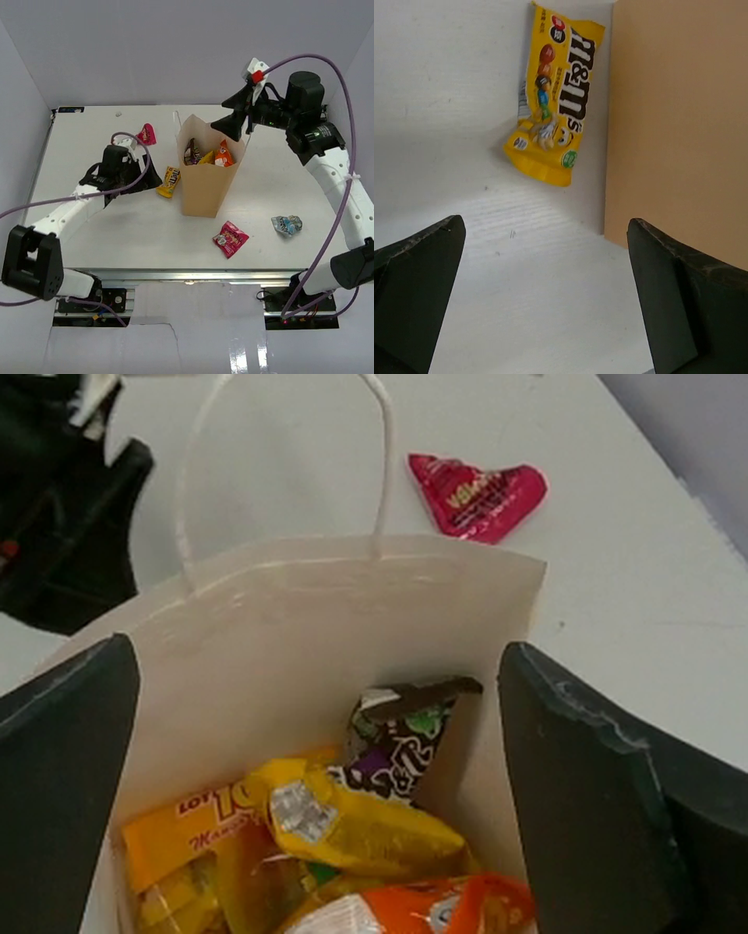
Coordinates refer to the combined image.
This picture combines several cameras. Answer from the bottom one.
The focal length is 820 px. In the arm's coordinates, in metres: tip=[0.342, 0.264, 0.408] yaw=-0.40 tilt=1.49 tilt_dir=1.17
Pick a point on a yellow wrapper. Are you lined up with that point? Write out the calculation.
Yellow wrapper: at (351, 826)
Where the gripper would land if it went straight down: (284, 915)
Error right in the image: about 0.029 m
Error up in the image: about 0.045 m
Image right, in the arm's axes = (cos(yaw), sin(yaw)) = (cos(-0.40), sin(-0.40)) = (0.921, -0.389)
Image up, in the arm's axes = (-sin(yaw), cos(yaw)) = (0.389, 0.921)
Move = error right * image right + error up * image up = 0.029 * (0.921, -0.389) + 0.045 * (0.389, 0.921) = (0.044, 0.030) m
New position = tip + move = (0.342, 0.264) + (0.044, 0.030) = (0.386, 0.294) m
Length of the move = sqrt(0.044^2 + 0.030^2) = 0.053 m
Lined up (within 0.02 m)? 0.053 >= 0.02, so no
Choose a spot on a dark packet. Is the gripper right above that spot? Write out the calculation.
Dark packet: at (404, 736)
Where the gripper would land if it went straight down: (284, 915)
Error right in the image: about 0.056 m
Error up in the image: about 0.095 m
Image right, in the arm's axes = (cos(yaw), sin(yaw)) = (cos(-0.40), sin(-0.40)) = (0.921, -0.389)
Image up, in the arm's axes = (-sin(yaw), cos(yaw)) = (0.389, 0.921)
Move = error right * image right + error up * image up = 0.056 * (0.921, -0.389) + 0.095 * (0.389, 0.921) = (0.089, 0.066) m
New position = tip + move = (0.342, 0.264) + (0.089, 0.066) = (0.431, 0.330) m
Length of the move = sqrt(0.089^2 + 0.066^2) = 0.111 m
Lined up (within 0.02 m)? 0.111 >= 0.02, so no
